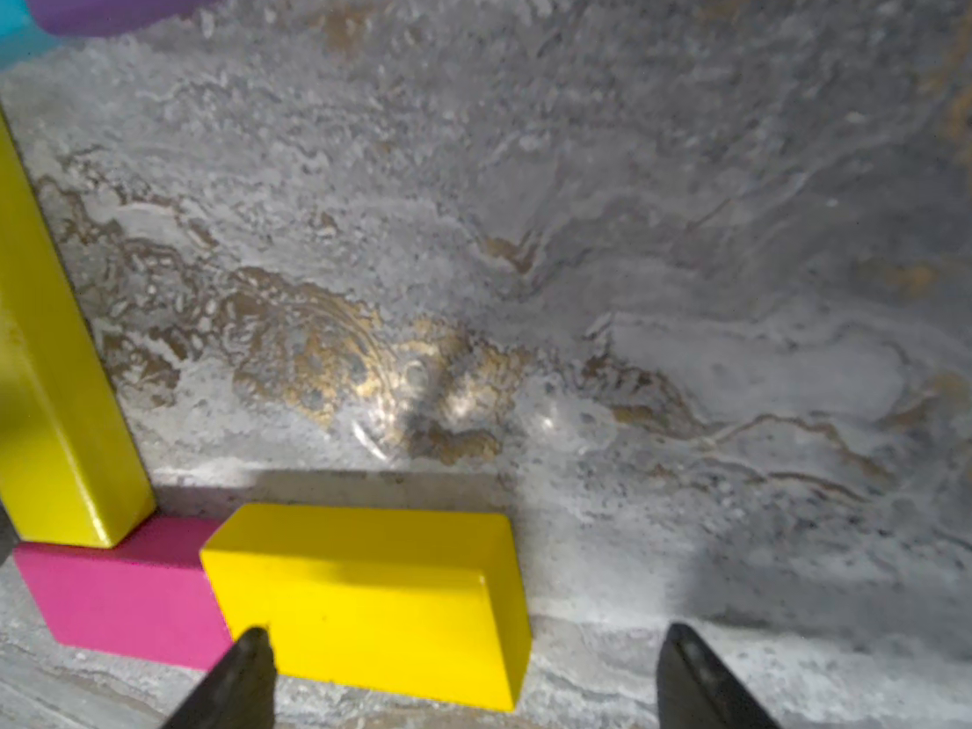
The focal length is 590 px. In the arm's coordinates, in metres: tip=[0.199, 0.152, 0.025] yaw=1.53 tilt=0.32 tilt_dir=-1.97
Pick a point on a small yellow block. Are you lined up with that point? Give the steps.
Small yellow block: at (383, 594)
Spot straight below the gripper: (485, 640)
Error right in the picture: about -0.018 m
Error up in the picture: about 0.004 m
Picture right, in the arm's axes = (cos(yaw), sin(yaw)) = (cos(1.53), sin(1.53)) = (0.041, 0.999)
Picture up, in the arm's axes = (-sin(yaw), cos(yaw)) = (-0.999, 0.041)
Move = error right * picture right + error up * picture up = -0.018 * (0.041, 0.999) + 0.004 * (-0.999, 0.041) = (-0.005, -0.018) m
Goal = tip + move = (0.199, 0.152) + (-0.005, -0.018) = (0.194, 0.134) m
Distance to move = sqrt((-0.005)^2 + (-0.018)^2) = 0.019 m
Lined up (within 0.02 m)? 0.019 < 0.02, so yes
